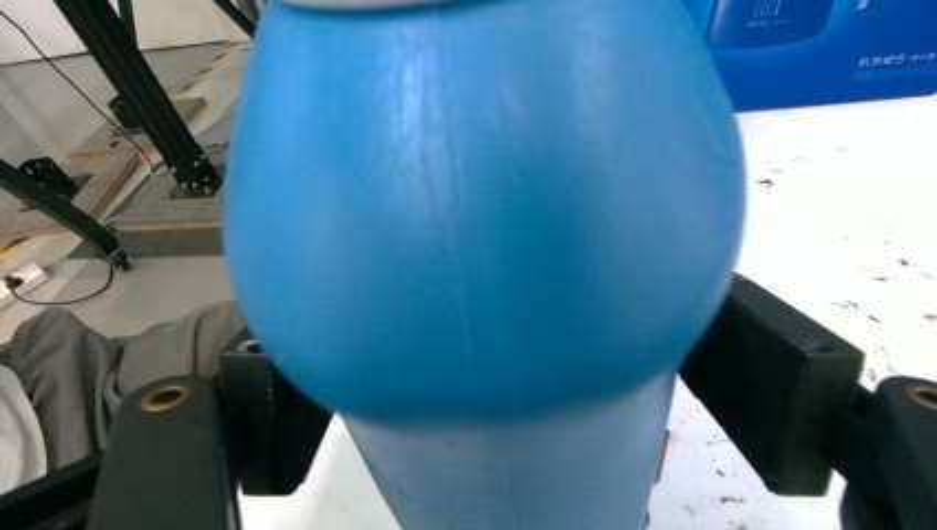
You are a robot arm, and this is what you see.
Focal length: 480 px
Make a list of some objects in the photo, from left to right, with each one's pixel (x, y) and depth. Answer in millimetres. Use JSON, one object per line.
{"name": "white power strip", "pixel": [32, 277], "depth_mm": 1368}
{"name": "gray cloth", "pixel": [76, 378], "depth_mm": 350}
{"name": "black metal frame", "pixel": [107, 38], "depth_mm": 1242}
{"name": "black metal frame", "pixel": [120, 263], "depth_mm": 1355}
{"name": "blue box", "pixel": [770, 54], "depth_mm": 295}

